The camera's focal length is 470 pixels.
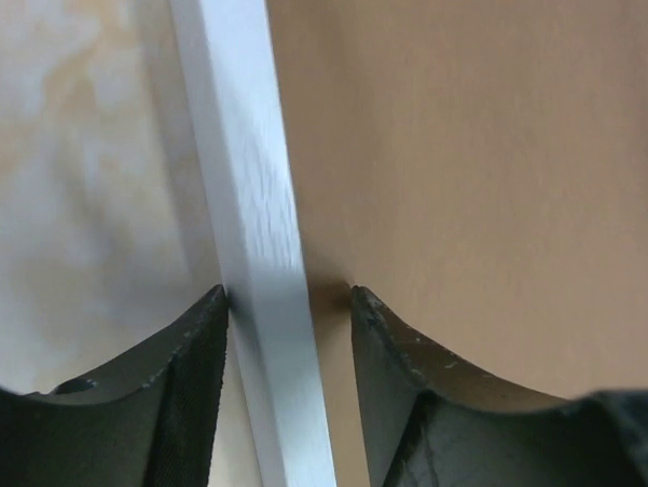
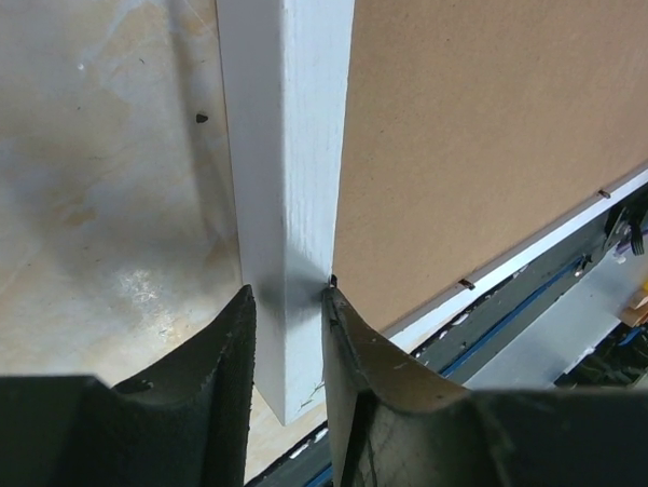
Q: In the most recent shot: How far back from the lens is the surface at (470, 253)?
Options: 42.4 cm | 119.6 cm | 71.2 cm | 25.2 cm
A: 25.2 cm
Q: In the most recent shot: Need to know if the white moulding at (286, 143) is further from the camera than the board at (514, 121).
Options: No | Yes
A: No
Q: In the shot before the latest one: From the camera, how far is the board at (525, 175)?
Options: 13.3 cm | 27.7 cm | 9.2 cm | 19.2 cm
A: 19.2 cm
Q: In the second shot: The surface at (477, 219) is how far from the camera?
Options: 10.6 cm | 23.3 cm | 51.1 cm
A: 23.3 cm
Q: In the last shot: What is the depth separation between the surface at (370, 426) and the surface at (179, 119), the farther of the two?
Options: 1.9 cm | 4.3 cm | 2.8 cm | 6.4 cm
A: 4.3 cm
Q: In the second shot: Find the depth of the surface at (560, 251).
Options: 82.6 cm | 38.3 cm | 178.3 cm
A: 38.3 cm
